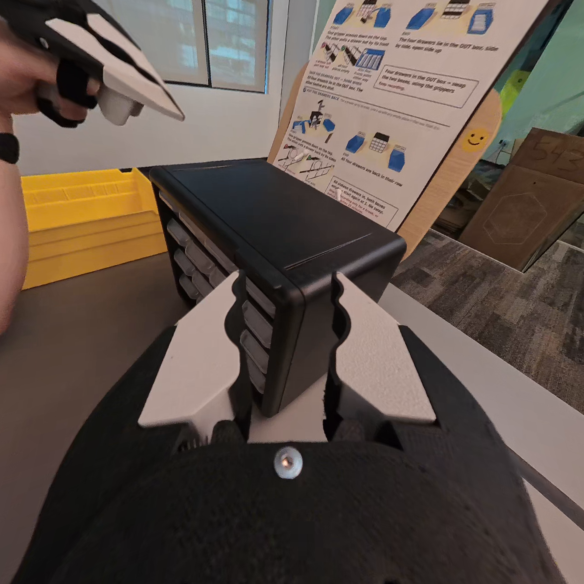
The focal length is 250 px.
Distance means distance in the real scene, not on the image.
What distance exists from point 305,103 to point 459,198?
299.4 centimetres

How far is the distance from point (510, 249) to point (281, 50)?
3176 millimetres

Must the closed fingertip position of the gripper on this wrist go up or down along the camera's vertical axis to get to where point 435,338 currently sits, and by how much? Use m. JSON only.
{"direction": "down", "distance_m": 0.098}

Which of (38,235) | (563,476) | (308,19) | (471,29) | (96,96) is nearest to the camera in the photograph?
(96,96)

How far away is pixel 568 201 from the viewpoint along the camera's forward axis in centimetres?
175.9

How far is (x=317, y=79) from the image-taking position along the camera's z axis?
39.9 cm

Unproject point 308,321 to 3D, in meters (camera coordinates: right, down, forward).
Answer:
(0.013, 0.023, 0.190)

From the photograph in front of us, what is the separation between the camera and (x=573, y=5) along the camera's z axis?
12.125 ft

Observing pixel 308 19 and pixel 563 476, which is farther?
pixel 308 19

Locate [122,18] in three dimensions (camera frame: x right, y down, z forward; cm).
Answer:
(-135.6, -218.5, 195.9)

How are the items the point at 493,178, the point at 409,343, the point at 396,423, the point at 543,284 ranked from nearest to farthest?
the point at 396,423 < the point at 409,343 < the point at 543,284 < the point at 493,178

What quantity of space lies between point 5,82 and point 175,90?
2.939 metres

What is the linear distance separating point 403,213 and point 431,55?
7.35 inches

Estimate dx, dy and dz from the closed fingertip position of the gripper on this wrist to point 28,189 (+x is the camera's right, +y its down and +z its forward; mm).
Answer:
(-490, -178, 304)

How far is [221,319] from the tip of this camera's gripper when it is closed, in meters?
0.068

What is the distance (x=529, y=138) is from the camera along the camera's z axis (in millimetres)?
1810

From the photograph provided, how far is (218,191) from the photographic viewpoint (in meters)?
0.262

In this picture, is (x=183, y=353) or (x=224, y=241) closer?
(x=183, y=353)

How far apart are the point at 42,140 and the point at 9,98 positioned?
2707 millimetres

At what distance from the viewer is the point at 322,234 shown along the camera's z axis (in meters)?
0.228

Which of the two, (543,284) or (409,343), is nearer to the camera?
(409,343)

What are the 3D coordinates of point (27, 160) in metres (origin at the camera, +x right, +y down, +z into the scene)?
(-2.157, -1.075, 1.998)

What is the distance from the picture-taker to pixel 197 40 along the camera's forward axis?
7.612ft

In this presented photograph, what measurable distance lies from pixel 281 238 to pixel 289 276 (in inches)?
2.00

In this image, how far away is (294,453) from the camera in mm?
52

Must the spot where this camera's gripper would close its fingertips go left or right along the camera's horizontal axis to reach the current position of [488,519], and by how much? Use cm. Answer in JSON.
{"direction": "right", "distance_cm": 3.8}

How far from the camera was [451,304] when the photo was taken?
1660mm
